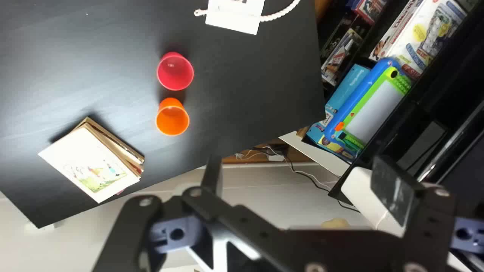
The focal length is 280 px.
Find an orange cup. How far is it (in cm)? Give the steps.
Location: (172, 116)
Edges: (168, 135), (178, 100)
Size in the image = sqrt((178 - 168)^2 + (135 - 100)^2) = 36 px
True size ≈ 9.1 cm
Depth = focal length * true size / size in the image = 280 * 9.1 / 36 = 70.8 cm
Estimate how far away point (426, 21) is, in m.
0.866
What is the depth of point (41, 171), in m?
0.707
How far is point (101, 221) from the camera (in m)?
0.994
